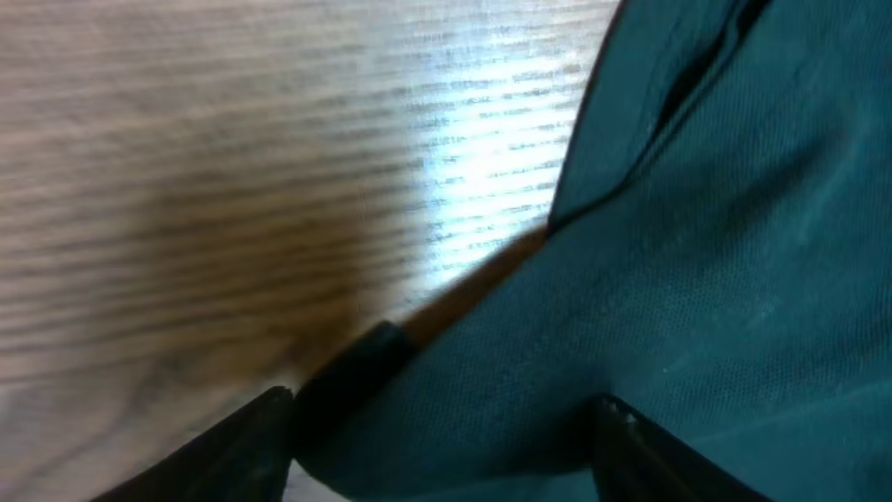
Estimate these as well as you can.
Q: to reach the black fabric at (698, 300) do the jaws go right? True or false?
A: true
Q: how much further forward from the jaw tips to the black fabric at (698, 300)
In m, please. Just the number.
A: 0.023
